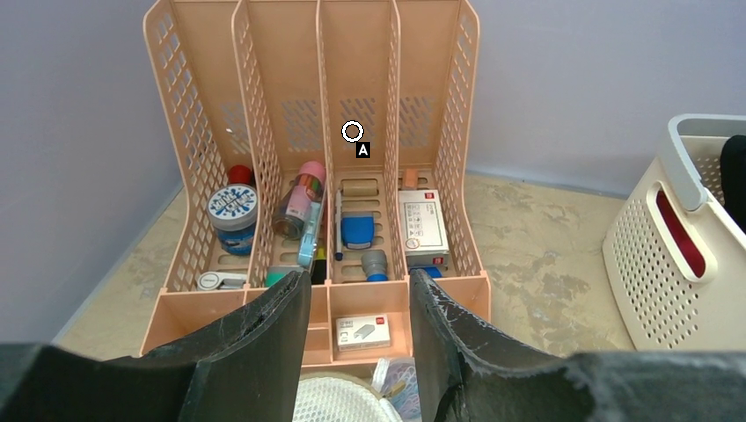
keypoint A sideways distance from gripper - Left 2.9cm
